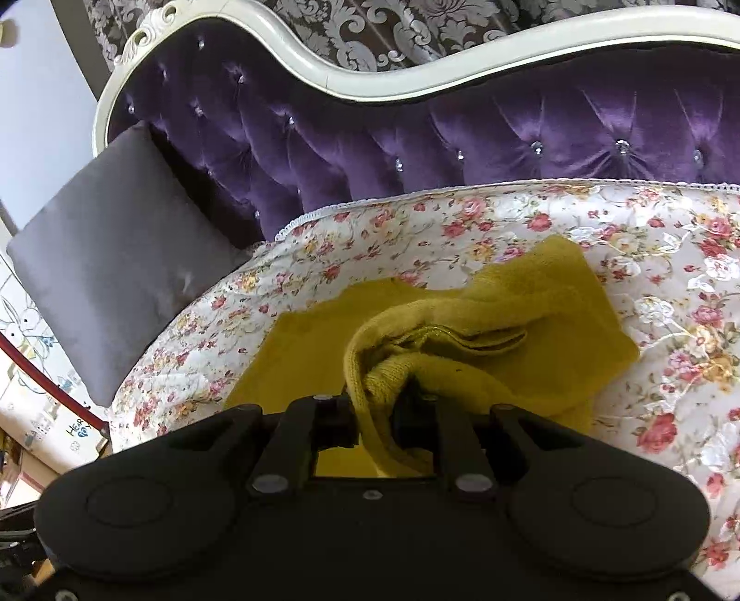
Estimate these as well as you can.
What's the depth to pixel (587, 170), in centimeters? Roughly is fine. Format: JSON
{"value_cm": 29}

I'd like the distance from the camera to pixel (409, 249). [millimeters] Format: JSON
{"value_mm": 350}

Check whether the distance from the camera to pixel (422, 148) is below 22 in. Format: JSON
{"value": true}

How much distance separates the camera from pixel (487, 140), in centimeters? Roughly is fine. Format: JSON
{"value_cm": 35}

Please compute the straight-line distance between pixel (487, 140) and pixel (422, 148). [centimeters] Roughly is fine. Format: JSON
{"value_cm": 9}

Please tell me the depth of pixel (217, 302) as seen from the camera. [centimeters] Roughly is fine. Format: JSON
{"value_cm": 46}

